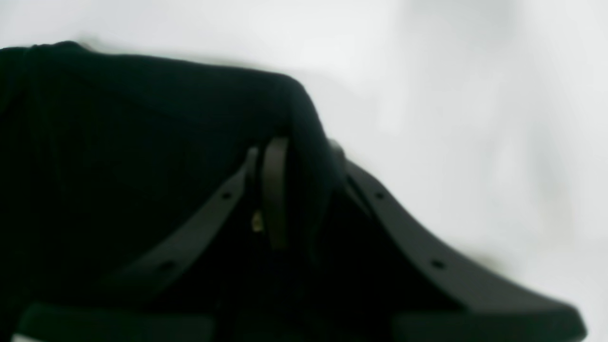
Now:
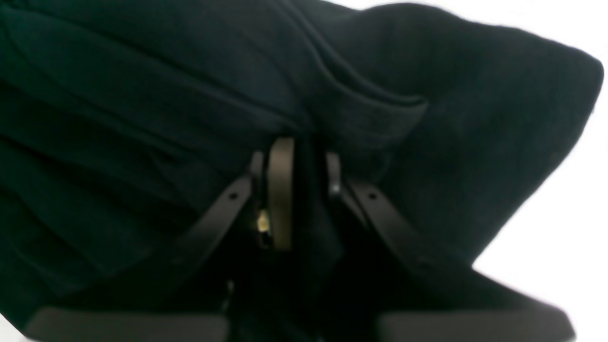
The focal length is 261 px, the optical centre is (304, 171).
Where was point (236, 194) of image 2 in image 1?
on the gripper
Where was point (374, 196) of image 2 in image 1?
on the gripper
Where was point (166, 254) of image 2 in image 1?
on the gripper
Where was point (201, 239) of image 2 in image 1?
on the gripper
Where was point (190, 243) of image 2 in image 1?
on the gripper
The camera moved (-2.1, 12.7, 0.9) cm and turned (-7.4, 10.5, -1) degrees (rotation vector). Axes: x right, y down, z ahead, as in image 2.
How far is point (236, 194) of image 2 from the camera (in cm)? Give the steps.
Same point in image 1: it moves with the camera, so can't triangulate
Depth ≈ 8.6 cm
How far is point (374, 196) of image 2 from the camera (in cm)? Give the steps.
Same point in image 1: it moves with the camera, so can't triangulate
Depth ≈ 8.2 cm
